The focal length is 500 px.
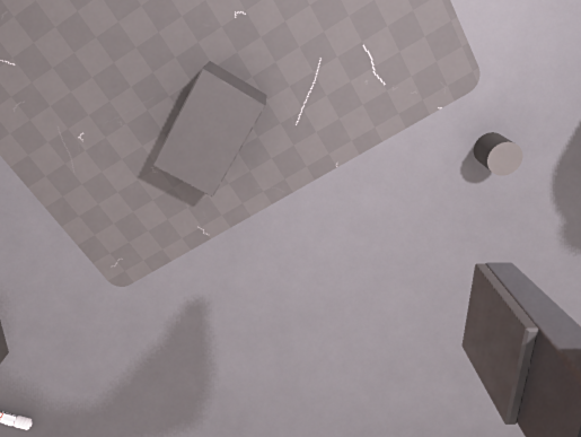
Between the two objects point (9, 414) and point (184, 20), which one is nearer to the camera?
point (184, 20)

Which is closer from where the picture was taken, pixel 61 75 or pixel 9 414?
pixel 61 75

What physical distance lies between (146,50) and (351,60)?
119 millimetres

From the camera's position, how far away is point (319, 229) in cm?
33.6

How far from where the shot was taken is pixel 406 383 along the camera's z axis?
391 millimetres

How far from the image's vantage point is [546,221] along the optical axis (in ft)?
1.112

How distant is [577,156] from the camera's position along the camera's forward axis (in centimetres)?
32.1

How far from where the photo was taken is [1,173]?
1.031 feet

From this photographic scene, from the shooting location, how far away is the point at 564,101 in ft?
1.007

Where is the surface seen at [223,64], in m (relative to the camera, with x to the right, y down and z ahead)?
(-0.039, -0.089, 0.292)

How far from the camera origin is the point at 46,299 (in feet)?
1.155

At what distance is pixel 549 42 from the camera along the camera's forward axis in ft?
0.962

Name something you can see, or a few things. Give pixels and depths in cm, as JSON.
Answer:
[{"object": "box", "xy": [210, 129], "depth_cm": 27.1}, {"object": "cap", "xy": [498, 154], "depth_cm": 29.5}]

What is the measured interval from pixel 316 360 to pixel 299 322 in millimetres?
37

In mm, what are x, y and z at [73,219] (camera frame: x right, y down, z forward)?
(-143, 1, 328)

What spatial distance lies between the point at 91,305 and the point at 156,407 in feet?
0.332

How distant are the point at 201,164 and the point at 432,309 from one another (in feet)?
0.652
